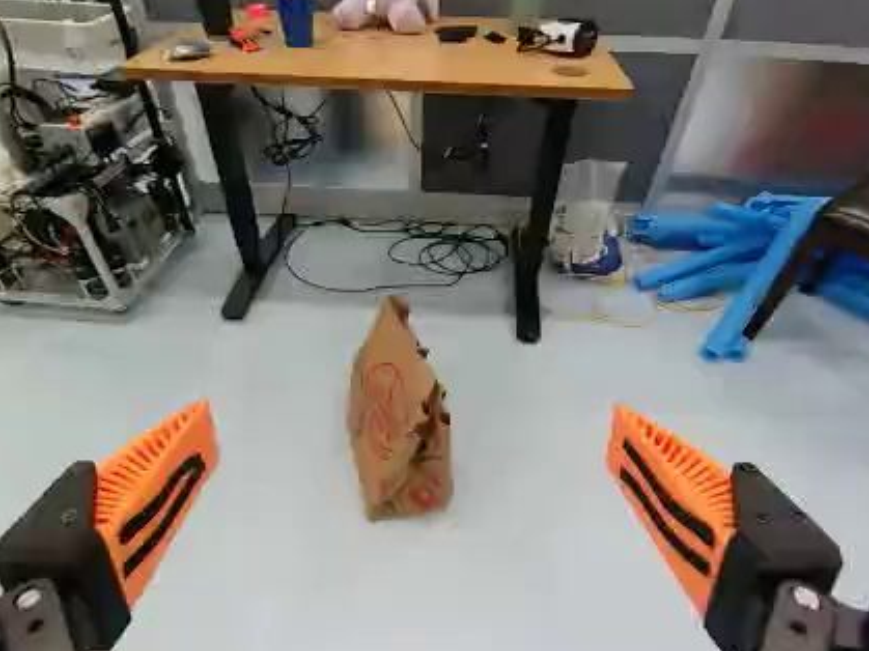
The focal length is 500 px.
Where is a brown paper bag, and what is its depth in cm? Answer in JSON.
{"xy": [399, 421], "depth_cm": 97.4}
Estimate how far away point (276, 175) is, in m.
1.82
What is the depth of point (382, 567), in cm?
96.9
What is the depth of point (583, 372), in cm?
135.0
